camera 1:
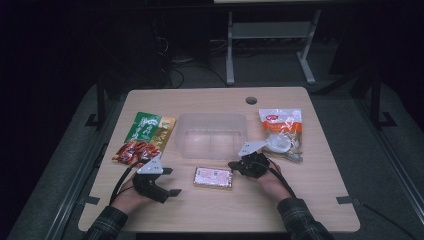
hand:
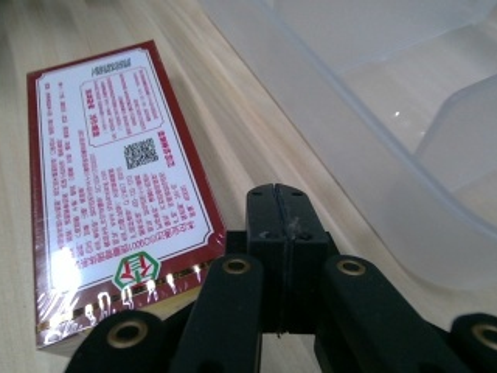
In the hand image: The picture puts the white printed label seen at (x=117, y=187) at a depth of 0.115 m.
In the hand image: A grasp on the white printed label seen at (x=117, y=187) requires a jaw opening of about 0.049 m.
